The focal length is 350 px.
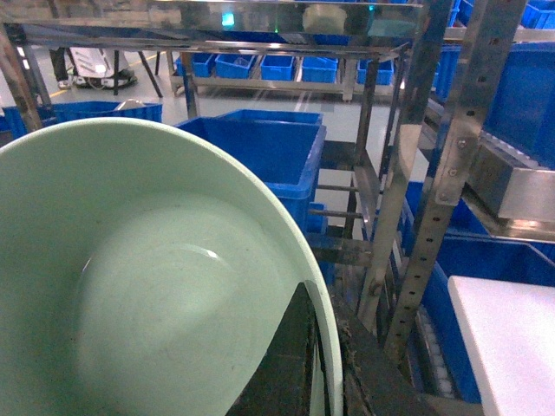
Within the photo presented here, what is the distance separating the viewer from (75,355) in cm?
11.9

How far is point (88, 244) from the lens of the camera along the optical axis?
0.391 feet

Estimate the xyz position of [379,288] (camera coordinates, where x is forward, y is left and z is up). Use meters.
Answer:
(0.716, -0.197, -0.153)

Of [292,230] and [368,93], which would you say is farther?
[368,93]

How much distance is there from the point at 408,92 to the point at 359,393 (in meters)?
0.51

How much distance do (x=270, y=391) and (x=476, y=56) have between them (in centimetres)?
55.8

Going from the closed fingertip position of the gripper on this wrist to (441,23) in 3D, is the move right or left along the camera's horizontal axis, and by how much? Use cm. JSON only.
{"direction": "right", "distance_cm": 19.3}

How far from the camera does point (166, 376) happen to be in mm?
116

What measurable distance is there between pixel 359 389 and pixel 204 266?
69mm

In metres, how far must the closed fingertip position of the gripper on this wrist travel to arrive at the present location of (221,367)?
0.04

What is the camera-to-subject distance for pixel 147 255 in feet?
0.40

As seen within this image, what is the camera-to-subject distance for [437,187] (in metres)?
0.60

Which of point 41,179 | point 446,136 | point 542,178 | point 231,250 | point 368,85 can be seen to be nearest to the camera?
point 41,179

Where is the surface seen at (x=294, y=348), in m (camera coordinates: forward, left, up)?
(0.070, -0.002, -0.027)

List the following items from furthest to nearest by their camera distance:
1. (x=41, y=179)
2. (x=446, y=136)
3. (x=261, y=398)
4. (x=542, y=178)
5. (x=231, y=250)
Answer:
(x=446, y=136) > (x=542, y=178) > (x=231, y=250) > (x=41, y=179) > (x=261, y=398)

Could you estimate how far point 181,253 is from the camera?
0.389 ft

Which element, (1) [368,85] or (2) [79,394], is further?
(1) [368,85]

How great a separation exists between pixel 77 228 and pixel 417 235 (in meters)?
0.65

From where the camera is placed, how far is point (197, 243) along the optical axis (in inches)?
4.62

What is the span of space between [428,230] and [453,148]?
0.17 m

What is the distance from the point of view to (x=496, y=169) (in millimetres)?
482

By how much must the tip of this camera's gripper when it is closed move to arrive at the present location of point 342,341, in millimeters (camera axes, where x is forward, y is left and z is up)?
(-28, -3, -4)

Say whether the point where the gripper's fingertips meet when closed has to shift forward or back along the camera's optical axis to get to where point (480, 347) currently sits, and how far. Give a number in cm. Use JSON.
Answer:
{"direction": "forward", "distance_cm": 33.4}

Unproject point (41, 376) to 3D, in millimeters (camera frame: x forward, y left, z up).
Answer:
(112, 79, -53)

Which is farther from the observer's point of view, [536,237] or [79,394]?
[536,237]

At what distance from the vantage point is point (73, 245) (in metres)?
0.12

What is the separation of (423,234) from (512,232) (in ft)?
0.60
